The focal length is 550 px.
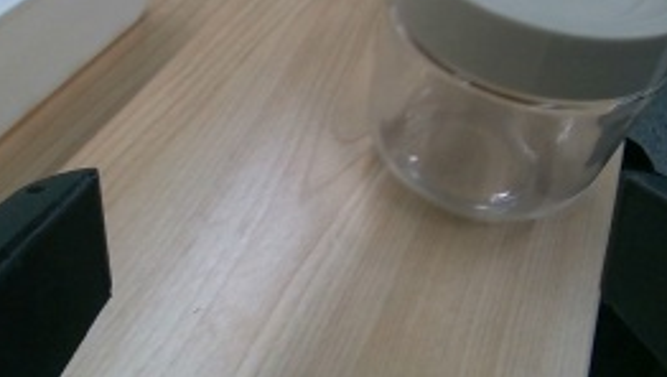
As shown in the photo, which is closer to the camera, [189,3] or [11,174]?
[11,174]

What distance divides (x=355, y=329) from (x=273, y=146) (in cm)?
7.6

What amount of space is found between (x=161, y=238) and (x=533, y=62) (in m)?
0.12

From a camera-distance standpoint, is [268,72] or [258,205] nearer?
[258,205]

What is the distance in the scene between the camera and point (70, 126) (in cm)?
20.5

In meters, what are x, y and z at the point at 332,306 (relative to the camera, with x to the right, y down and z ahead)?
(-0.001, 0.036, 0.171)

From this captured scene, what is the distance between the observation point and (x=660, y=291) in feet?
0.28

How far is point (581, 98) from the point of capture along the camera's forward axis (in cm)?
13.2

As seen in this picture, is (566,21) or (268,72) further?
(268,72)

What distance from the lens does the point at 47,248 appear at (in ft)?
0.24

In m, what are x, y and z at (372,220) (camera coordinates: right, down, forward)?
(0.013, 0.011, 0.192)

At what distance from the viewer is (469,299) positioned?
0.18 m

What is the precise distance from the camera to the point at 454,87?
14.2 centimetres

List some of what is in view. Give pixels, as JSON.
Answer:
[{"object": "lidded glass jar", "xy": [533, 44]}]

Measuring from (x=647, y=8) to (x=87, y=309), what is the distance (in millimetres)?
142

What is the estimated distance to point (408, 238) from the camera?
0.19 m

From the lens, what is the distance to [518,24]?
12.2 cm

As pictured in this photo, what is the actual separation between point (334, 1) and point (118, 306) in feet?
0.58
